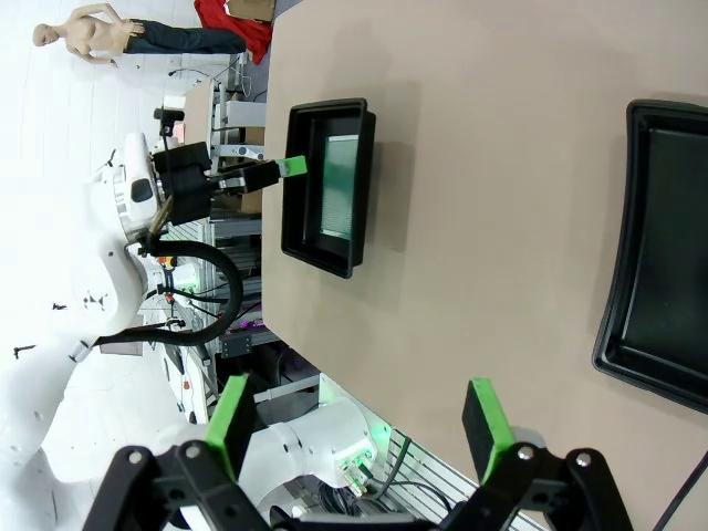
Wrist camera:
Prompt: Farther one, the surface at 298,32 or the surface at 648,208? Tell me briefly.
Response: The surface at 298,32 is deeper.

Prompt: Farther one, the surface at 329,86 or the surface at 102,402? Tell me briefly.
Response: The surface at 102,402 is deeper.

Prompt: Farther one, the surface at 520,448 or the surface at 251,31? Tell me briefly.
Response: The surface at 251,31 is deeper.

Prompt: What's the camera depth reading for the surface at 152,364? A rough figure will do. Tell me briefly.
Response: 106 inches.

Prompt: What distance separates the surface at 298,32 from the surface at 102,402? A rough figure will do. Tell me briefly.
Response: 117 inches

